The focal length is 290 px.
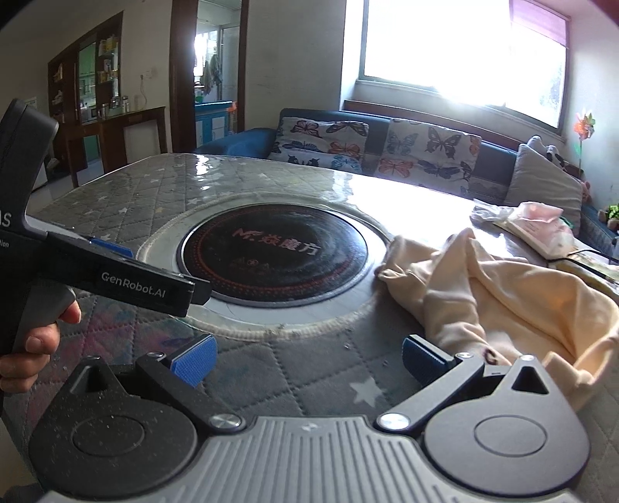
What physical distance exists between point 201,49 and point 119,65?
1.423m

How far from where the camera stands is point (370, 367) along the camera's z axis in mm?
198

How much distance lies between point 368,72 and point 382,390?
2.804m

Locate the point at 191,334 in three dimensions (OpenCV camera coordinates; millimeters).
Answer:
(-95, 53, 213)

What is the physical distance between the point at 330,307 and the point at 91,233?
0.375 m

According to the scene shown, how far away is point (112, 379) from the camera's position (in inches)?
2.44

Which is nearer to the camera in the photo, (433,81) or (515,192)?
(515,192)

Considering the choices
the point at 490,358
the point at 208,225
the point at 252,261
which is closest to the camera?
the point at 490,358

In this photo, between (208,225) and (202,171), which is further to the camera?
(202,171)

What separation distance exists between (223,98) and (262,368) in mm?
4461

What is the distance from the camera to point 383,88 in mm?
2097

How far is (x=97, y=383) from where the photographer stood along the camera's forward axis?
64 millimetres

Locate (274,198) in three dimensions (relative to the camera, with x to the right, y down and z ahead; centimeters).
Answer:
(-5.8, -11.2, 45.5)

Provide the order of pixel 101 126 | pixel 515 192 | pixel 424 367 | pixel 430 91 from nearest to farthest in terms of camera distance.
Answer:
1. pixel 424 367
2. pixel 515 192
3. pixel 101 126
4. pixel 430 91

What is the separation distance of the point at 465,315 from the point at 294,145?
1.757 meters

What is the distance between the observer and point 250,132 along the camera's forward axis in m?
1.717

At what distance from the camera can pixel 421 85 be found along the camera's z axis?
6.774ft

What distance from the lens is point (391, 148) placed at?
1643 millimetres

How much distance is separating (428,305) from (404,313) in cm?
3.6

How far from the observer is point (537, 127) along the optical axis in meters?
1.735

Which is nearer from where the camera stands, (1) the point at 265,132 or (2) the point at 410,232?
(2) the point at 410,232

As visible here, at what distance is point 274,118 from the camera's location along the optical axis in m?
1.994

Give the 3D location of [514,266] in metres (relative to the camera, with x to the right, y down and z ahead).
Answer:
(0.220, -0.001, 0.252)
